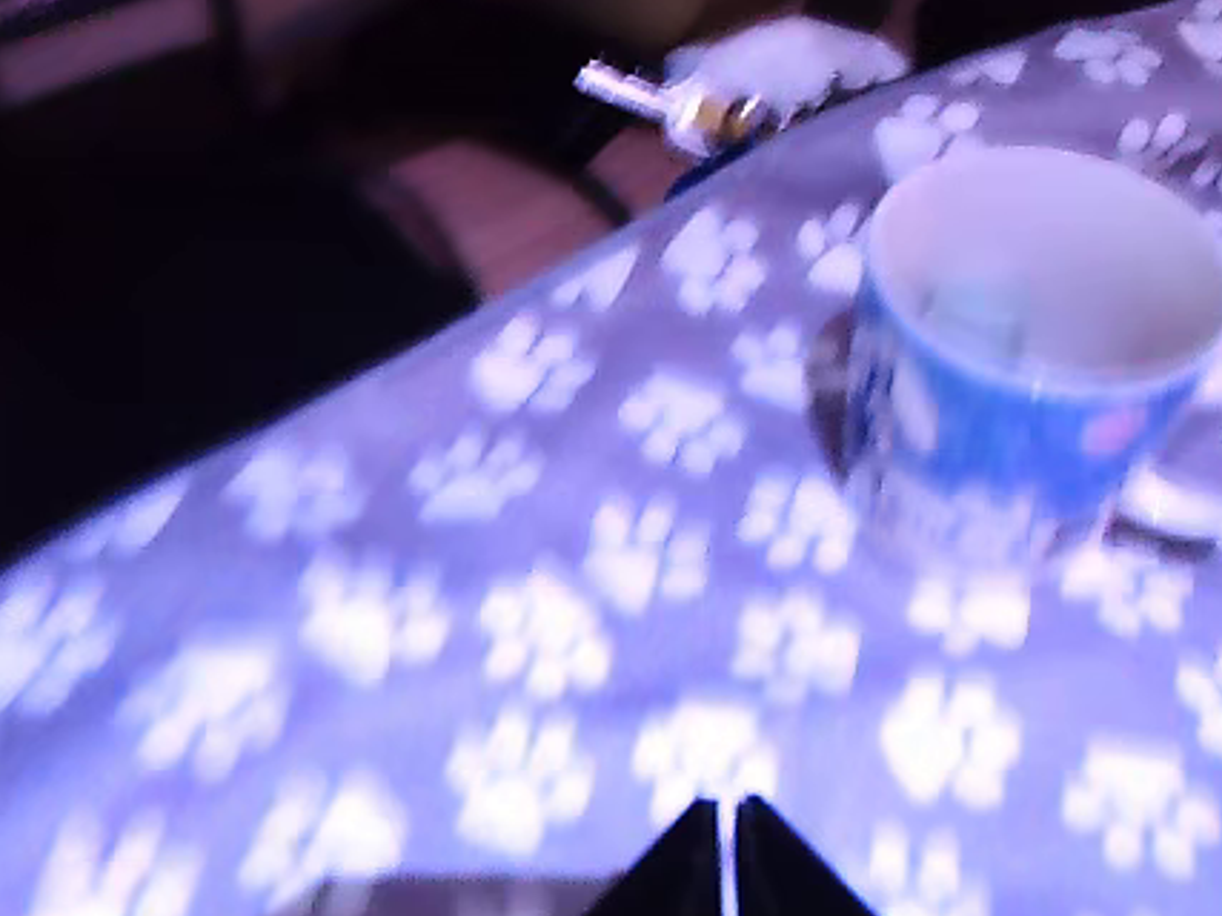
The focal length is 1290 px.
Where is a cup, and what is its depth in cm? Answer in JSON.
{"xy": [1048, 304], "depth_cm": 32.9}
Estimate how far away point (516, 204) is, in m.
0.42
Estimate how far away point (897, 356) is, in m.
0.28
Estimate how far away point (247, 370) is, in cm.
35.4
